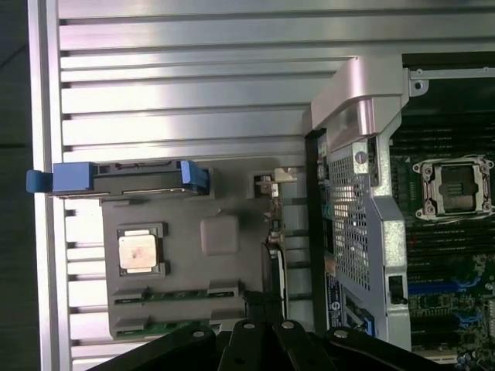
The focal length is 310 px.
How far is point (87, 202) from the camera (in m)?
0.37
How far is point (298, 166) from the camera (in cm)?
38.2
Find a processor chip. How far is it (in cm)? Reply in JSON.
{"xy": [136, 249], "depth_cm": 35.3}
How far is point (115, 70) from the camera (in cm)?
38.0
